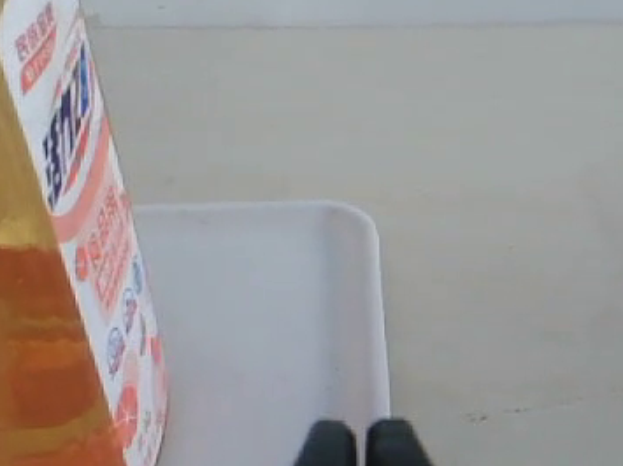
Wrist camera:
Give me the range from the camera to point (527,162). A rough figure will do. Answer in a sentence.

Point (527,162) has a depth from the camera of 51 cm.

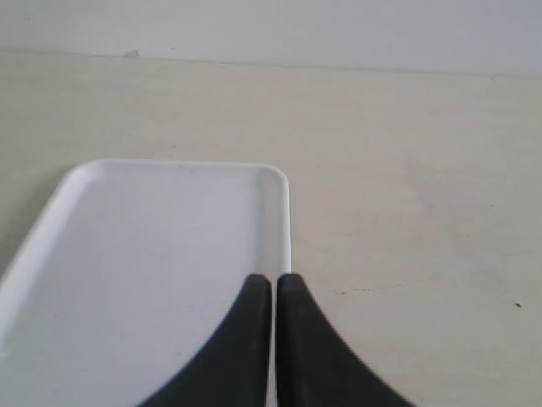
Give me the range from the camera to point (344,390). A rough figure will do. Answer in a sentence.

Point (344,390) has a depth from the camera of 7 cm.

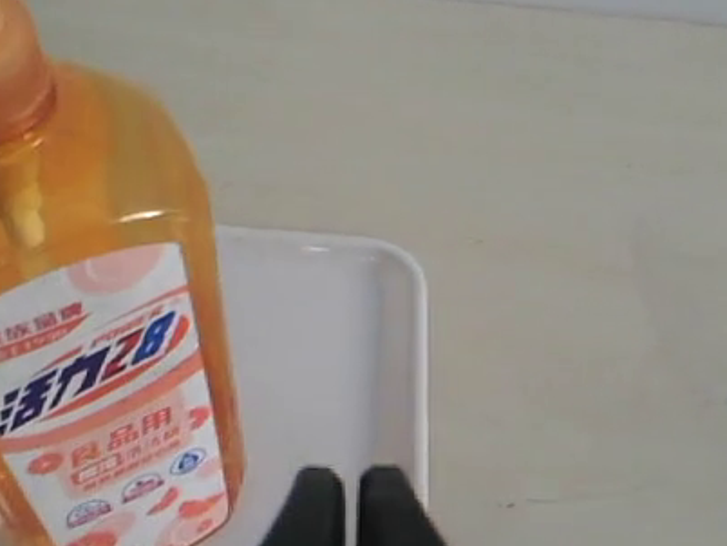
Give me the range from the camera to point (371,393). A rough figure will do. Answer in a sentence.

Point (371,393) has a depth from the camera of 43 cm.

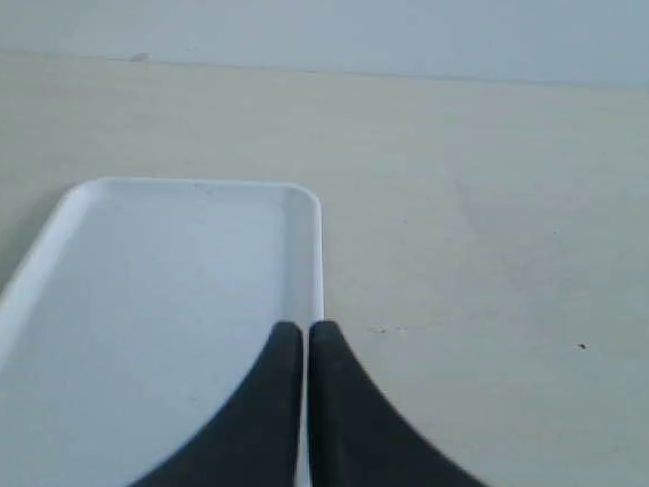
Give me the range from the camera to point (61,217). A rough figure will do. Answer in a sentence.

Point (61,217) has a depth from the camera of 42 cm.

